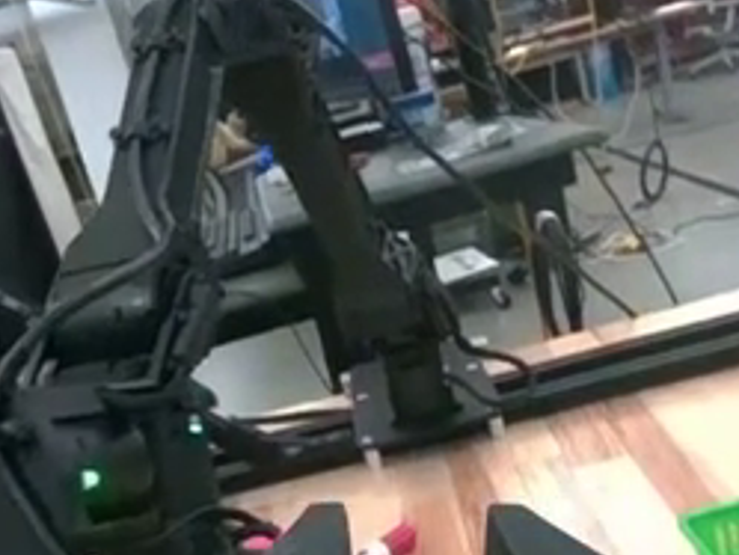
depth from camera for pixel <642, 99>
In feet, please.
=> about 15.4 ft
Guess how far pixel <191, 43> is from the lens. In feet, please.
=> about 1.7 ft
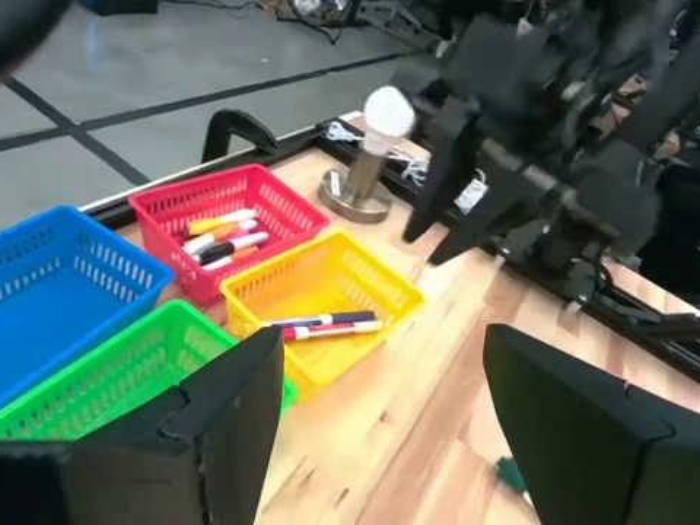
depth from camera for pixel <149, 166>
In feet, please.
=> about 6.5 ft
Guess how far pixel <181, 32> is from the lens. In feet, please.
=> about 10.7 ft
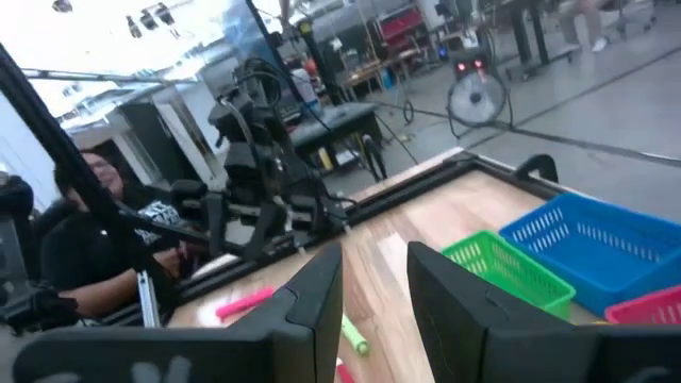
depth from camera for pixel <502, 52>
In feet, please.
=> about 13.5 ft
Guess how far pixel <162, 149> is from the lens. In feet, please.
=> about 12.9 ft
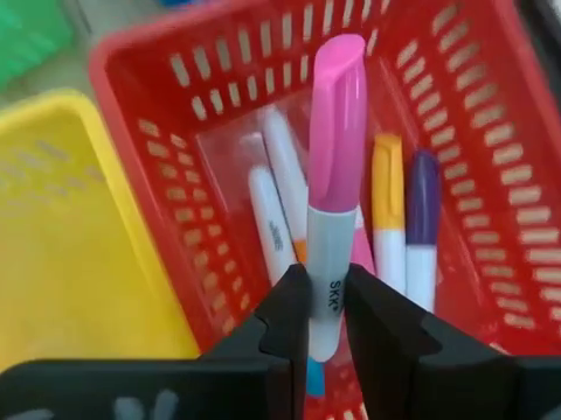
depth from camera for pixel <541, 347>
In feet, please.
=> about 0.4 ft
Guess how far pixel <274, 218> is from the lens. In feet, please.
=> about 0.5 ft
